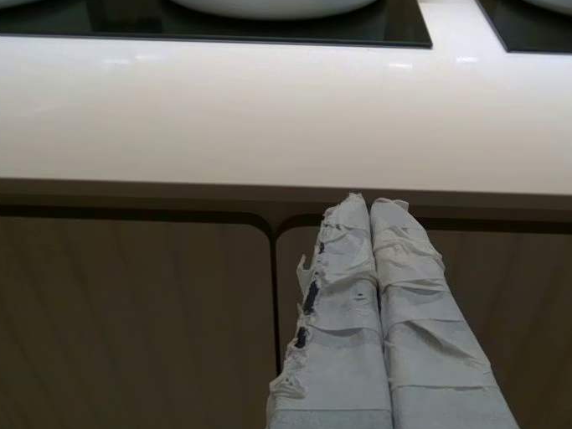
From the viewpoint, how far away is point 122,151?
44.9cm

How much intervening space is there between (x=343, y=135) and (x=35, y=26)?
417 millimetres

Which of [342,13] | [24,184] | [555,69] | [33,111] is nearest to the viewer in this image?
[24,184]

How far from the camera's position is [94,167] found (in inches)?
16.94

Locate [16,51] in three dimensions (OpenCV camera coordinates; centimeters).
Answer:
(-28.2, -17.0, 60.5)

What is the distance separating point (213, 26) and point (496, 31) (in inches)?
13.21

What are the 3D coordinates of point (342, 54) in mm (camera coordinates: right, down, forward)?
(62, -171, 594)

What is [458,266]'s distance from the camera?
44.1 centimetres

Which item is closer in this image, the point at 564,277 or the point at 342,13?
the point at 564,277

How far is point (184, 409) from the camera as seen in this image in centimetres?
59.5

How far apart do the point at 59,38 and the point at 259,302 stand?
1.257ft

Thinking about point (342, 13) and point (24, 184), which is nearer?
point (24, 184)

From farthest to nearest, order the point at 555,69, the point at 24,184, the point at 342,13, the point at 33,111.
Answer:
the point at 342,13 > the point at 555,69 > the point at 33,111 > the point at 24,184

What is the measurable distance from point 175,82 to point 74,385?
0.331 meters

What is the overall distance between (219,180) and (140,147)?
84 millimetres

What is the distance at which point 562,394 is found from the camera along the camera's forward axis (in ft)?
1.797

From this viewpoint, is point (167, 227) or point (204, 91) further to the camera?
point (204, 91)

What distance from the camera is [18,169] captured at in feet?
1.410

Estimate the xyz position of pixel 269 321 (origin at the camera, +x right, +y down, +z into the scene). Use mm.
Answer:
(-15, 98, 495)

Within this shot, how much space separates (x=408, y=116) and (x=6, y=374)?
480 millimetres

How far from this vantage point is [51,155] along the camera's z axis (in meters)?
0.444

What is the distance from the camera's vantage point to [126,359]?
0.543 m

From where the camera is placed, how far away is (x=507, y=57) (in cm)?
59.4
